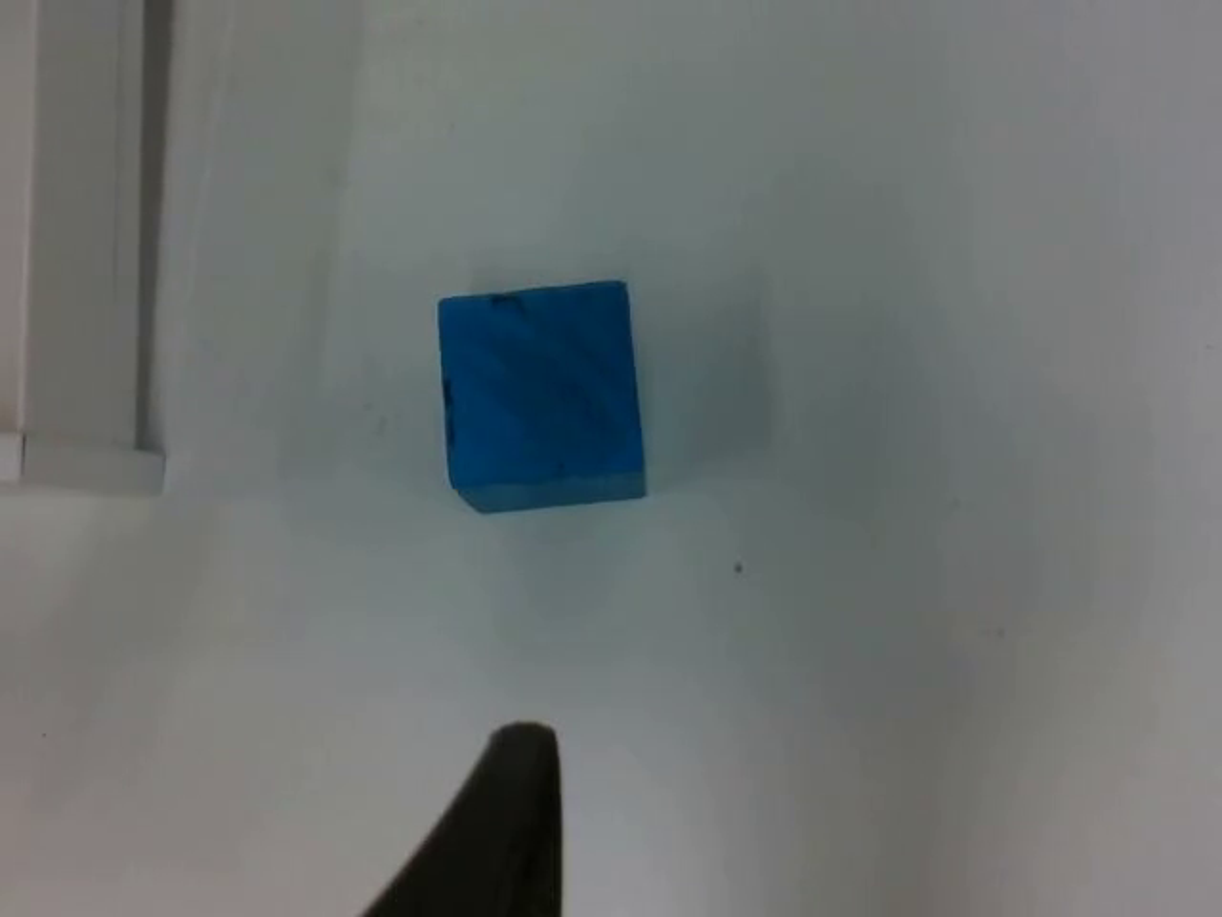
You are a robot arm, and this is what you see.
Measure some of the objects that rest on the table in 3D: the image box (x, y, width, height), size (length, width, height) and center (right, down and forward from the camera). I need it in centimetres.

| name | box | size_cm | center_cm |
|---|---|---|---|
| blue cube | [439, 281, 206, 231] | [5.2, 4.9, 4.9] | [-1.7, -1.3, 32.1] |

